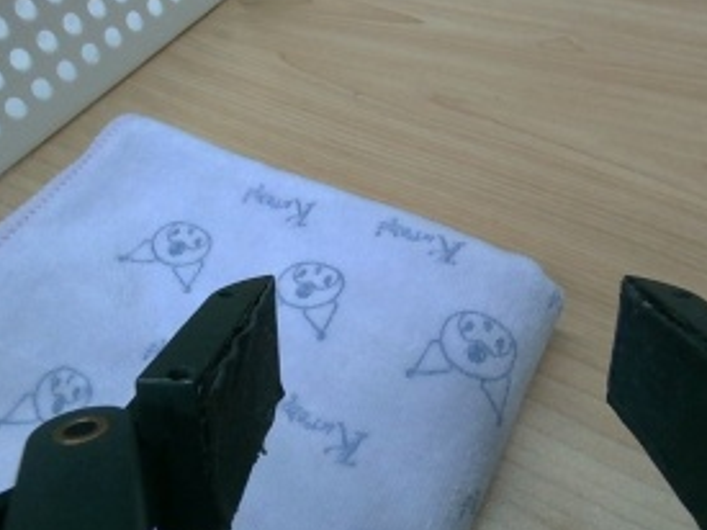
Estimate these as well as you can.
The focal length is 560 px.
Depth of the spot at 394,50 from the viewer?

28.0 cm.

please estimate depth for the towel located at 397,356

14.2 cm.

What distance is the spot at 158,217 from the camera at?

19.4 cm.

